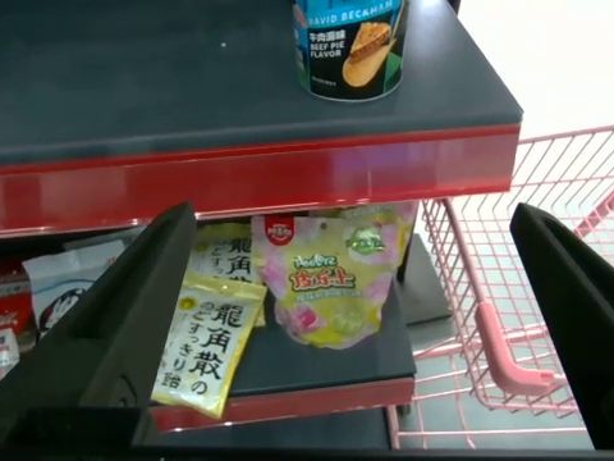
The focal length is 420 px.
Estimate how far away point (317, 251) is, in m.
0.486
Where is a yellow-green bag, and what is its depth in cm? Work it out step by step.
Position in the image: (326, 274)
Edges: (265, 280), (391, 285)
Span in pixels = √((391 - 265)² + (285 - 280)²) = 126 px
Physical span ≈ 15.5 cm
Depth = focal length · physical span / span in pixels = 420 · 15.5 / 126 = 51.7 cm
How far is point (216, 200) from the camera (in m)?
0.243
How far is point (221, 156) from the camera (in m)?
0.233
